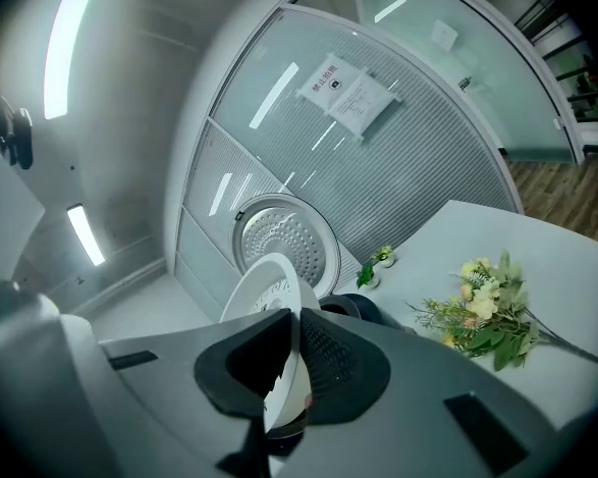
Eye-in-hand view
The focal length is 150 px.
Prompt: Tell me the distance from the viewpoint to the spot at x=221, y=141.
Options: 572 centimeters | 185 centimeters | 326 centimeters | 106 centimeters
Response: 106 centimeters

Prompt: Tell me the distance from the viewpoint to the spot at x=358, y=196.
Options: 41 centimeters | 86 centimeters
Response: 86 centimeters

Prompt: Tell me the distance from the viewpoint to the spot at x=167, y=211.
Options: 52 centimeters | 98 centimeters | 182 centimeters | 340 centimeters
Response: 182 centimeters

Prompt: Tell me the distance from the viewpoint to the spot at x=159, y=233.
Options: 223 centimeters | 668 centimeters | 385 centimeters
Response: 223 centimeters

